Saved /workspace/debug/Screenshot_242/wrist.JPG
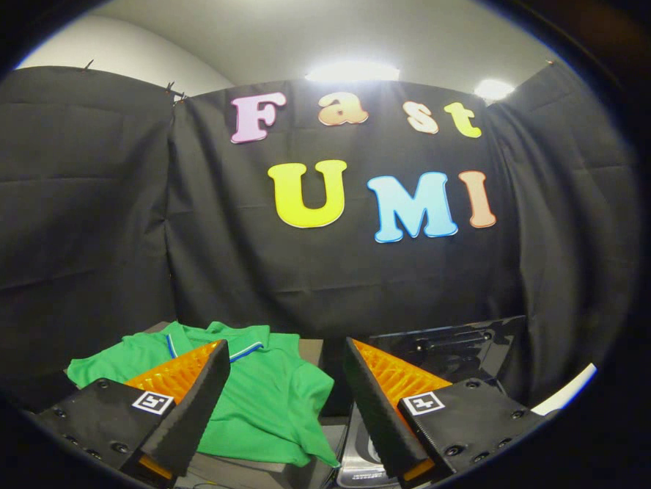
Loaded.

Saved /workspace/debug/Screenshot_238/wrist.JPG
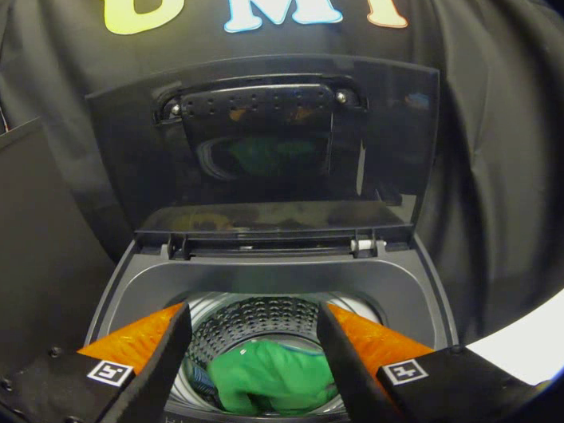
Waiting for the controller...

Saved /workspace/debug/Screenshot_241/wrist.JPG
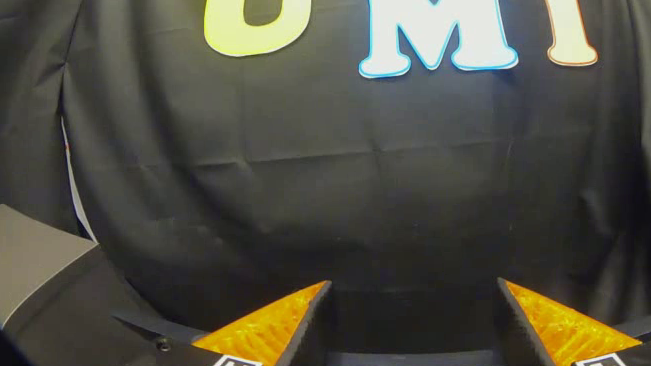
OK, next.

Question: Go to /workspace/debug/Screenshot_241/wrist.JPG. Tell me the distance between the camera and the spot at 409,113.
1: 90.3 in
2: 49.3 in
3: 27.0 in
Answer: 3

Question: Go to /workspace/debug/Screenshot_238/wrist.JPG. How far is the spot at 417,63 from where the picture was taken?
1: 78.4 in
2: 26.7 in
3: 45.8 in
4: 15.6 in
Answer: 2

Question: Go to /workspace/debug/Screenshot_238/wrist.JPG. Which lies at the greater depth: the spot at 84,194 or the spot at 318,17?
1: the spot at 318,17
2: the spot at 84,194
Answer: 2

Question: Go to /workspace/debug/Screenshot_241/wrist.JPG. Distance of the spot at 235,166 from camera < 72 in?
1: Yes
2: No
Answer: 1

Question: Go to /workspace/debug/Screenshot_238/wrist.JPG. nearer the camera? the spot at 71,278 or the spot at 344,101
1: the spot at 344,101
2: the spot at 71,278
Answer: 1

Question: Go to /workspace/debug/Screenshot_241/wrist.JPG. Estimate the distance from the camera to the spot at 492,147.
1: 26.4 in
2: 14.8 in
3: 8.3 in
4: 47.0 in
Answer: 1

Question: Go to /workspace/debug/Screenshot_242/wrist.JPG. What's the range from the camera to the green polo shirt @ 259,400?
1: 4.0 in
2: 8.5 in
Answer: 2

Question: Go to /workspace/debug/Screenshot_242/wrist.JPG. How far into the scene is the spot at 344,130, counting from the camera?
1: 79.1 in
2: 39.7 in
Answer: 2

